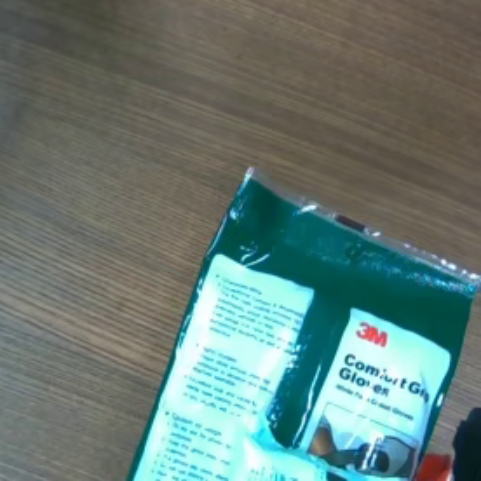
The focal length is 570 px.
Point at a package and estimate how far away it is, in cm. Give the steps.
Location: (328, 314)
Edges: (171, 359), (424, 448)
Size in pixels = sqrt((424 - 171)**2 + (448 - 359)**2) = 268 px
Real size ~ 12.8 cm
Distance from the camera = focal length * real size / size in pixels = 570 * 12.8 / 268 = 27.2 cm
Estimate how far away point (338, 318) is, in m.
0.27
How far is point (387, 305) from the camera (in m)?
0.28
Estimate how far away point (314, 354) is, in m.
0.27
